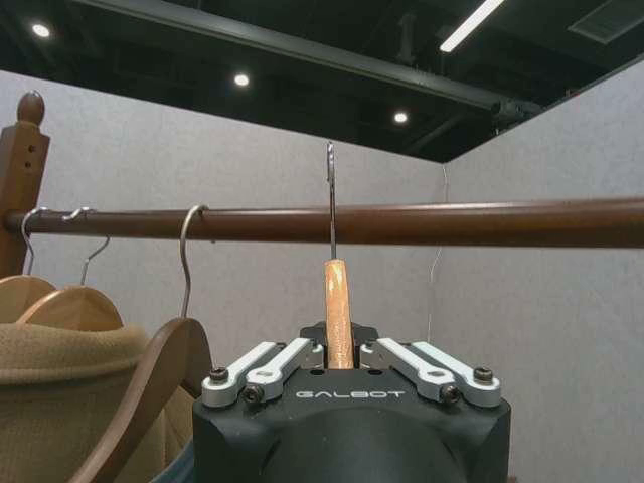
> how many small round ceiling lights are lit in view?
three
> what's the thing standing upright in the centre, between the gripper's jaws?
a wooden clothes hanger, seen edge-on
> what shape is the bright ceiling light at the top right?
long thin straight strip
> If I'm looking through this camera, how far away is the point at [53, 300]? (in metres) Return JSON.
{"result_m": 0.33}
> What depth does the camera see the rail located at [423, 224] at? (in metres) Return JSON.
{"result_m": 0.22}
> depth check: the point at [140, 126] vs the point at [258, 109], which is farther
Return JSON.
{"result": "point at [258, 109]"}
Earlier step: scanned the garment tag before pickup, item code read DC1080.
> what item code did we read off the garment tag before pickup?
The garment tag's item code was DC1080.
